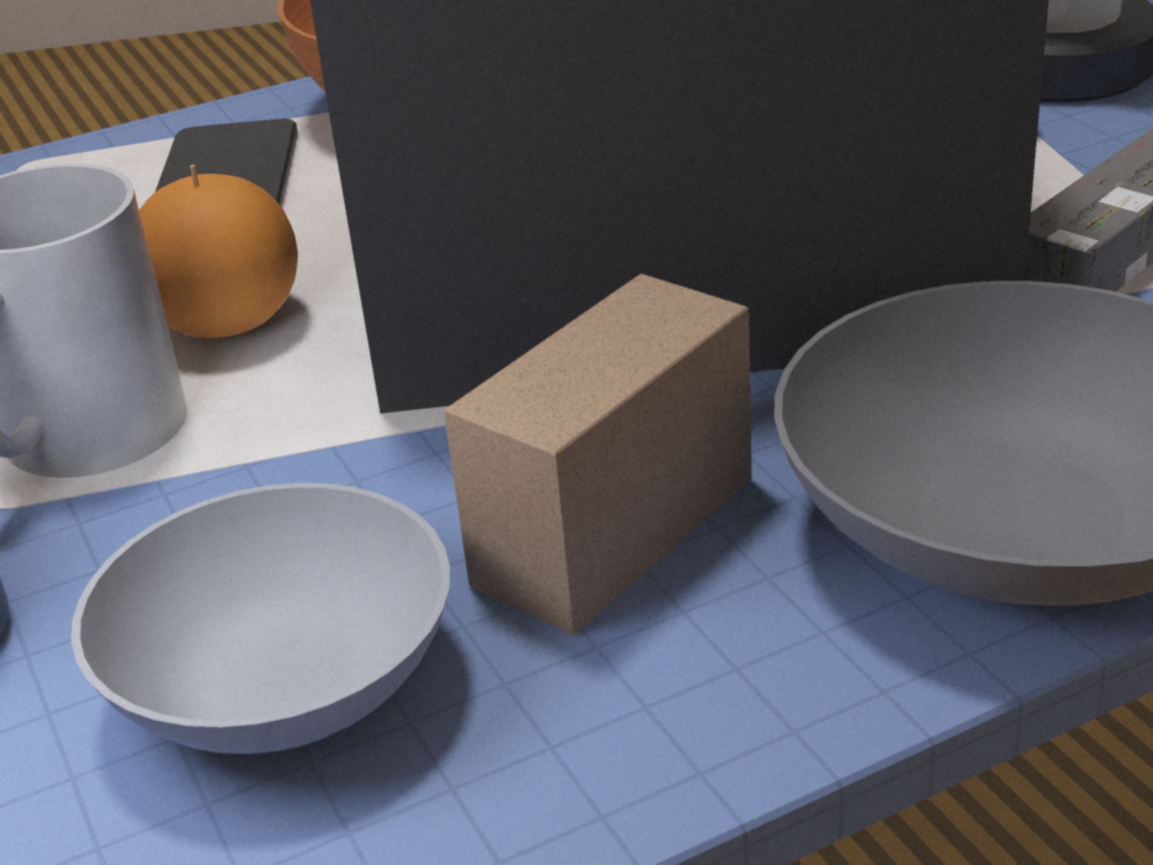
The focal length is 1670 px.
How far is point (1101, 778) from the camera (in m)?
1.73
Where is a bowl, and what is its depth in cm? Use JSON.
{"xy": [985, 437], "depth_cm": 71.2}
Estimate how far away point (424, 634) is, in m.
0.57
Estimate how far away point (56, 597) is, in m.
0.68
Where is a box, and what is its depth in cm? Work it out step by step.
Pixel: (601, 449)
Edges: (465, 561), (747, 313)
Size in pixels = sqrt((747 - 465)^2 + (561 - 313)^2) = 376 px
Real size ≈ 14.8 cm
Distance = focal length * real size / size in pixels = 1670 * 14.8 / 376 = 65.7 cm
